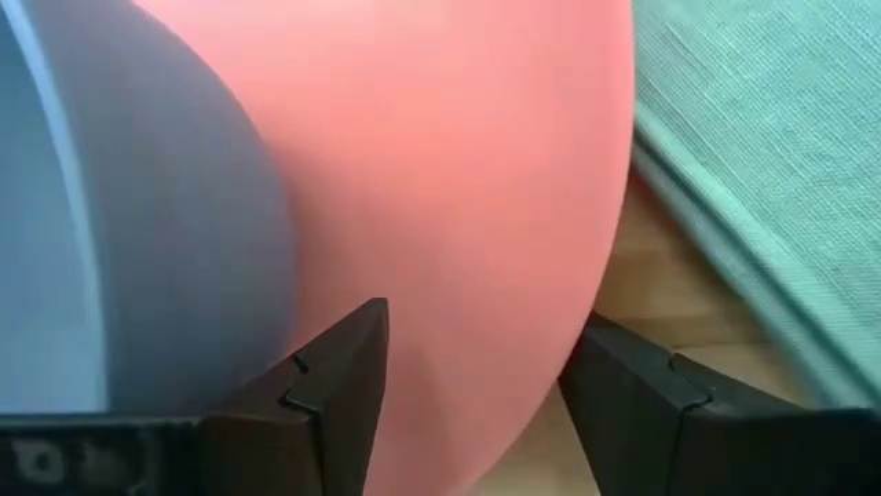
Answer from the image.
### how much to move the arm left or right and up or down so it lines up with the teal cloth at pixel (757, 149)
Give it in centimetres.
5 to the right; 4 up

